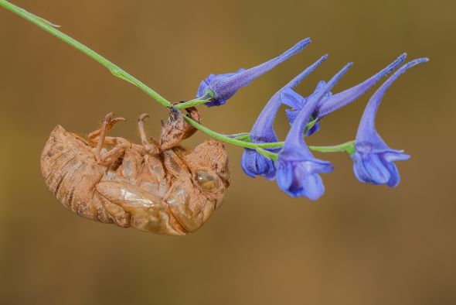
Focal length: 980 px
**Along its longest axis, how long is the purple flower at x=301, y=155? (in cm)**
approx. 1.7cm

**If you stretched a string from the purple flower at x=301, y=155 straight to the translucent brown exoskeleton at x=138, y=176, how long would it be? (in cm)**
approx. 3.7cm

**Give the depth of the purple flower at x=301, y=155 relative to the camera. (in cm)**
approx. 11.8cm

**The translucent brown exoskeleton at x=138, y=176 — real length? (in cm)**
approx. 2.8cm

